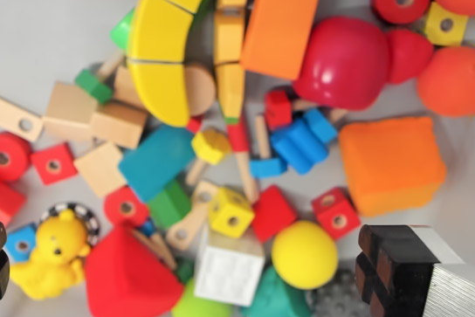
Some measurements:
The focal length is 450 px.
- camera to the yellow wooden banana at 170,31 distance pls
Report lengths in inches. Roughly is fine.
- Maybe 13 in.
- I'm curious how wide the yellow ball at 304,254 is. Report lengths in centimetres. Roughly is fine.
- It measures about 6 cm.
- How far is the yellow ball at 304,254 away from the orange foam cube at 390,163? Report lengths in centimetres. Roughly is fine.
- 11 cm
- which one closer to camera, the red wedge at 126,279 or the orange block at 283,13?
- The orange block is closer to the camera.
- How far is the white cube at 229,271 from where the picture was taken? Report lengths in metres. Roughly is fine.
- Depth: 0.41 m.
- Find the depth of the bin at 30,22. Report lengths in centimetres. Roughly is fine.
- Maybe 41 cm.
